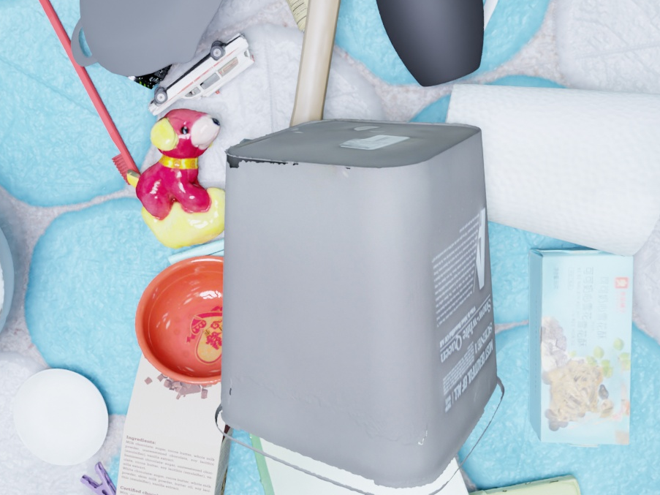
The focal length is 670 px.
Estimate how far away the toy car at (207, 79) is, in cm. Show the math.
Edges: (152, 114), (247, 41)
Actual span ≈ 11.4 cm
Span in pixels = √((247 - 152)² + (114 - 41)²) = 120 px
Depth = focal length · actual span / span in pixels = 670 · 11.4 / 120 = 63.6 cm
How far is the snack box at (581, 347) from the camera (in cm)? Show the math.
Edges: (583, 249), (583, 446)
Actual span ≈ 17.7 cm
Span in pixels = 446 - 249 = 197 px
Depth = focal length · actual span / span in pixels = 670 · 17.7 / 197 = 60.2 cm
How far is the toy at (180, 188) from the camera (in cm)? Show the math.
Edges: (175, 108), (175, 249)
Actual span ≈ 13.5 cm
Span in pixels = 249 - 108 = 141 px
Depth = focal length · actual span / span in pixels = 670 · 13.5 / 141 = 64.1 cm
